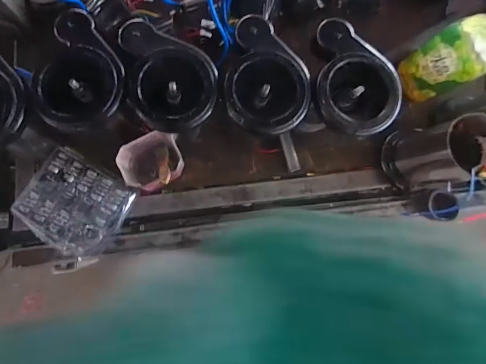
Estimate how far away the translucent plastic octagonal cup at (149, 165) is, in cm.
53.7
